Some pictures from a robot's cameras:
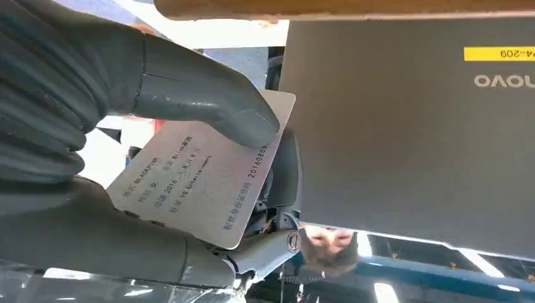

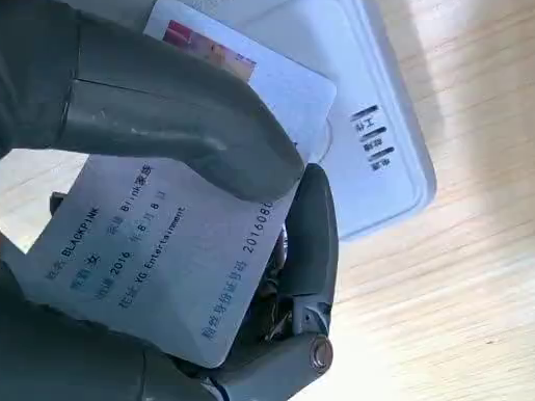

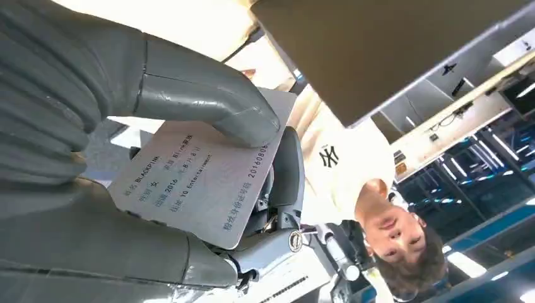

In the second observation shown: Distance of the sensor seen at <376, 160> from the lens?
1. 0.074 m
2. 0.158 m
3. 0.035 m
2. 0.158 m
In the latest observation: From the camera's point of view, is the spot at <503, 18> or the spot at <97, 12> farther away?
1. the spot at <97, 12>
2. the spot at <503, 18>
1. the spot at <97, 12>
